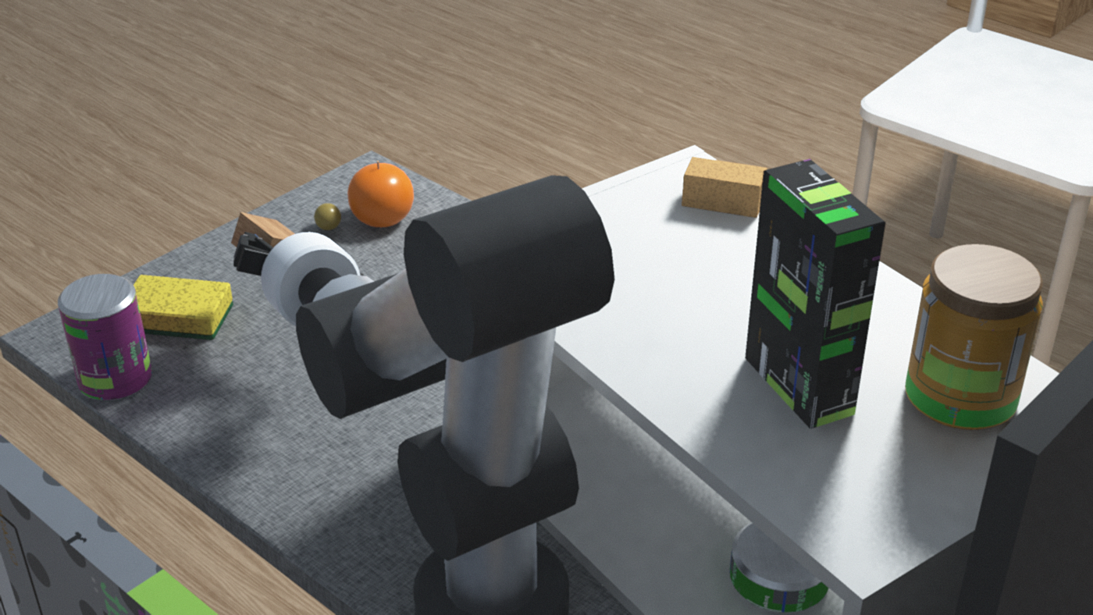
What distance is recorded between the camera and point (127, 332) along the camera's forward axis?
56.24 inches

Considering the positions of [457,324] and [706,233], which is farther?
[706,233]

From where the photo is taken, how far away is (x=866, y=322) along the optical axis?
3.440 ft

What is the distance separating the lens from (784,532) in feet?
3.287

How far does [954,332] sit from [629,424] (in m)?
0.438

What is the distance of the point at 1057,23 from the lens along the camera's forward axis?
373.4 cm

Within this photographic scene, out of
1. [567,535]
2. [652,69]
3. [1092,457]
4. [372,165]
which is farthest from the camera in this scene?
[652,69]

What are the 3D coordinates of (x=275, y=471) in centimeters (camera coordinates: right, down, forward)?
(-25.6, 15.5, 138.0)

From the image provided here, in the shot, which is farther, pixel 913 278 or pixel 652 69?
pixel 652 69

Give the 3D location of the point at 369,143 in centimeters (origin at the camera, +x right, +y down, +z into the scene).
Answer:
(-40.2, -37.4, 332.0)

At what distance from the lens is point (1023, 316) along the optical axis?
1032mm

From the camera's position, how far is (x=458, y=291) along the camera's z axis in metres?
0.933

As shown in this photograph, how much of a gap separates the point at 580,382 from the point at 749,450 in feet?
1.348

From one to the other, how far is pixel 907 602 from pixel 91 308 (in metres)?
0.822

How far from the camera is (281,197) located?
1.776m

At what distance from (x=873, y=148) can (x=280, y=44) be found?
1.771 metres

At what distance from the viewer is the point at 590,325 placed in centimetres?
119.3
